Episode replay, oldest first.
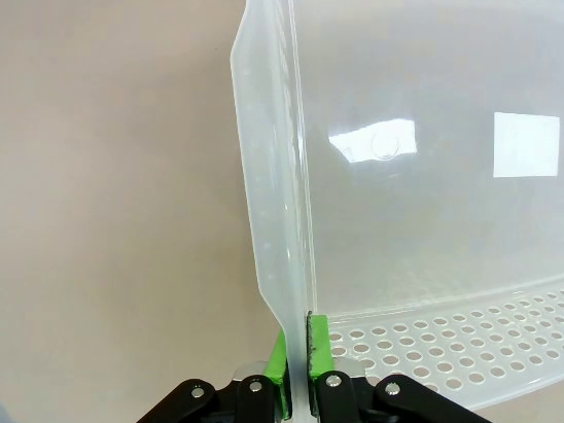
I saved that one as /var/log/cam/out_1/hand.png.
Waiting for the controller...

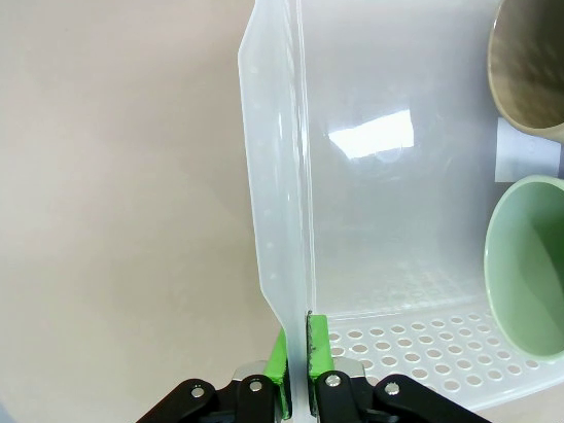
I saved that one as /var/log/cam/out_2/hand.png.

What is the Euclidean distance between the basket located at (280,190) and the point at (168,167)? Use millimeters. Approx. 132 millimeters
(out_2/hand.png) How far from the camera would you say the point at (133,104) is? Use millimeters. Approx. 205 millimeters
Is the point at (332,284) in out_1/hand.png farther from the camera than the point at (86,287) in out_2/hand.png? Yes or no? No
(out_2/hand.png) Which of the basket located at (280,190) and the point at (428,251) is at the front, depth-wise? The basket located at (280,190)
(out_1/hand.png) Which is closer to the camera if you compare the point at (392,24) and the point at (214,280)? The point at (392,24)
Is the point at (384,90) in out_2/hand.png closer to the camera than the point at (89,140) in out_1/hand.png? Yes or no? Yes
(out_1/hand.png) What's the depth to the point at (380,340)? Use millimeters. Approx. 187 millimeters
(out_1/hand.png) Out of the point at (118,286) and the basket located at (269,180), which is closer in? The basket located at (269,180)
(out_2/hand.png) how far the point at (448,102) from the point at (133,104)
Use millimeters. Approx. 180 millimeters
